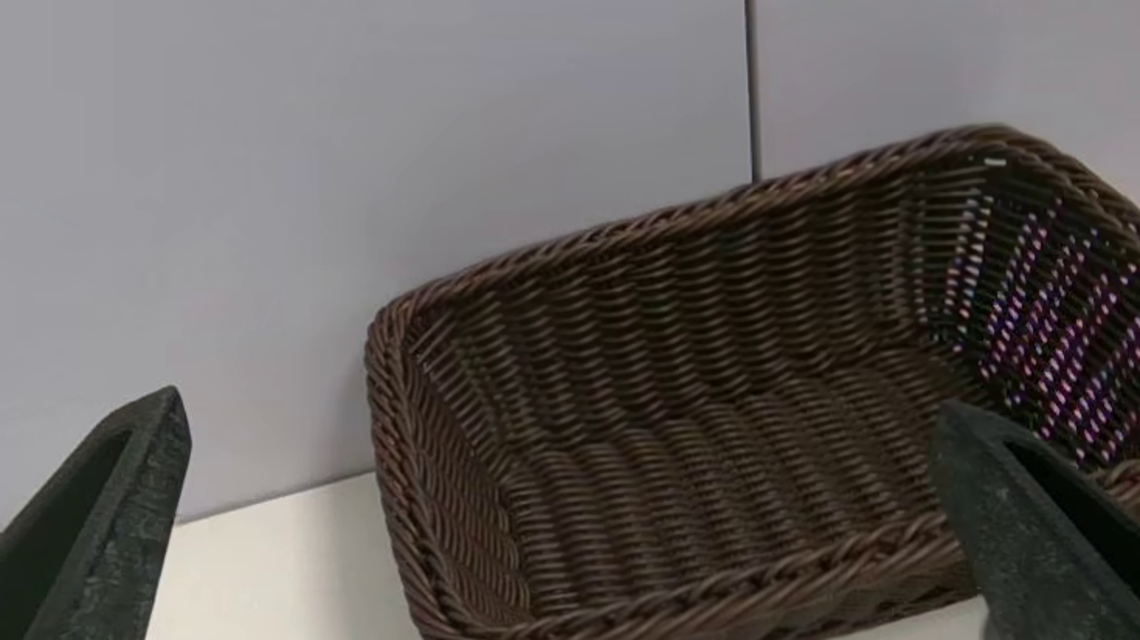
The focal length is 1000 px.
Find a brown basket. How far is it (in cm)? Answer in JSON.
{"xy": [663, 385], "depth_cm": 47.4}
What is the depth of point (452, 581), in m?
0.339
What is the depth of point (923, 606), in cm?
38.4
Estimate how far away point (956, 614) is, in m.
0.389
